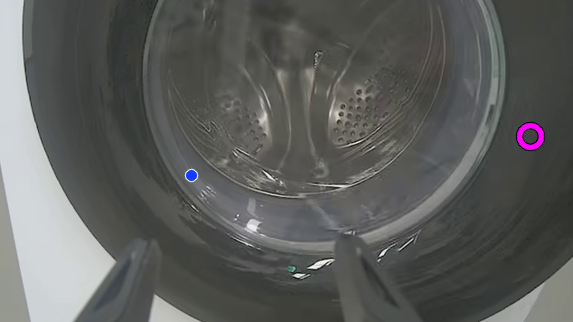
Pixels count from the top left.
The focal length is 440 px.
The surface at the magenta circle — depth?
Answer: about 39 cm
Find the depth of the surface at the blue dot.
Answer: about 45 cm
